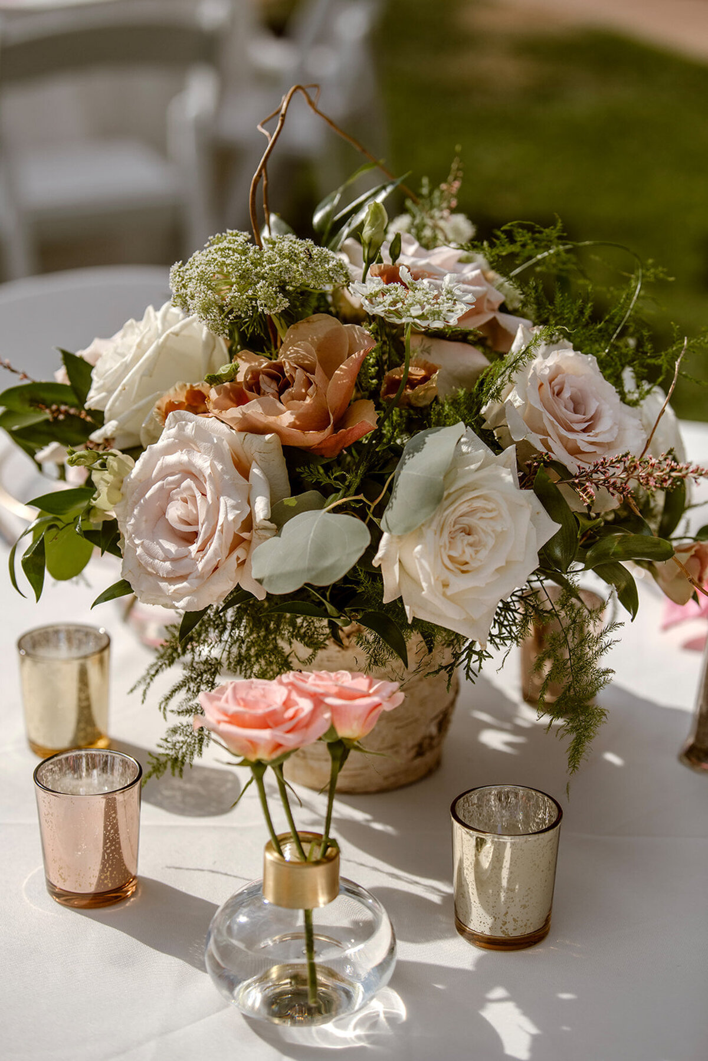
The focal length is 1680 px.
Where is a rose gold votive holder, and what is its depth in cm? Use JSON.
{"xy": [89, 824], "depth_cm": 79.2}
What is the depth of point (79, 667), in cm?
93.4
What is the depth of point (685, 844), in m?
0.884
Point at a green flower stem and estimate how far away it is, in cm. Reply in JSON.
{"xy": [305, 913], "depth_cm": 71.9}
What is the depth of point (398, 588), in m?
0.757
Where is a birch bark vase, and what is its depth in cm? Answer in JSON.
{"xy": [393, 729], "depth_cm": 88.7}
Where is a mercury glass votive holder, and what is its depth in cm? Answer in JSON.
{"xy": [503, 864], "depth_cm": 76.6}
